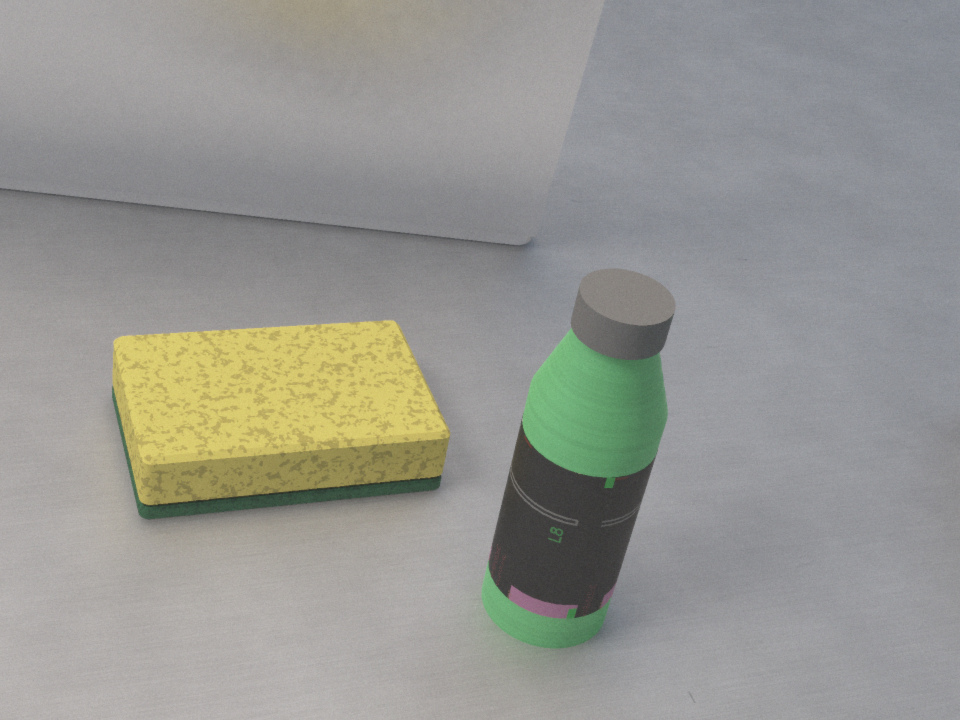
Q: Tell me the distance from the camera to the laptop @ (x=297, y=108).
A: 65.3 centimeters
Q: I want the depth gap: how far behind the bottle @ (x=581, y=464) is the sponge @ (x=274, y=417)?
A: 7.7 centimeters
Q: Let me know the depth of point (x=261, y=331).
A: 58.5 centimeters
Q: Depth reading at point (x=331, y=34)?
A: 62.3 centimeters
Q: Work out how far the laptop @ (x=297, y=108) is from the sponge @ (x=274, y=417).
A: 16.9 centimeters
Q: I need to know which is nearer the camera, point (x=263, y=390) or point (x=459, y=350).
A: Point (x=263, y=390)
